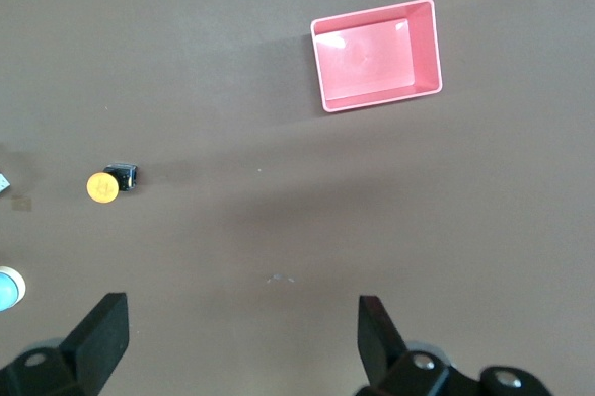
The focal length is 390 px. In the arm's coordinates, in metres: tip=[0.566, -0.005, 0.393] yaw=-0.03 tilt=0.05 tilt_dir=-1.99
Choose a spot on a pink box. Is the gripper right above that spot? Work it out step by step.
Pink box: pixel (377, 55)
Going straight down, the gripper lands at: (268, 158)
Offset right in the picture: about 0.147 m
Offset up in the picture: about 0.140 m
Picture right, in the arm's axes = (cos(yaw), sin(yaw)) = (cos(-0.03), sin(-0.03)) = (1.000, -0.030)
Picture up, in the arm's axes = (-sin(yaw), cos(yaw)) = (0.030, 1.000)
Move = offset right * picture right + offset up * picture up = 0.147 * (1.000, -0.030) + 0.140 * (0.030, 1.000) = (0.151, 0.136) m
Target = tip + move = (0.566, -0.005) + (0.151, 0.136) = (0.717, 0.131) m
Length of the move = sqrt(0.151^2 + 0.136^2) = 0.203 m
Lined up (within 0.02 m)? 0.203 >= 0.02, so no
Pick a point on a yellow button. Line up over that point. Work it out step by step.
Yellow button: pixel (102, 186)
Going straight down, the gripper lands at: (268, 158)
Offset right in the picture: about -0.205 m
Offset up in the picture: about -0.022 m
Picture right, in the arm's axes = (cos(yaw), sin(yaw)) = (cos(-0.03), sin(-0.03)) = (1.000, -0.030)
Picture up, in the arm's axes = (-sin(yaw), cos(yaw)) = (0.030, 1.000)
Move = offset right * picture right + offset up * picture up = -0.205 * (1.000, -0.030) + (-0.022) * (0.030, 1.000) = (-0.206, -0.016) m
Target = tip + move = (0.566, -0.005) + (-0.206, -0.016) = (0.360, -0.021) m
Length of the move = sqrt((-0.206)^2 + (-0.016)^2) = 0.207 m
Lined up before the move (within 0.02 m)? 0.207 >= 0.02, so no
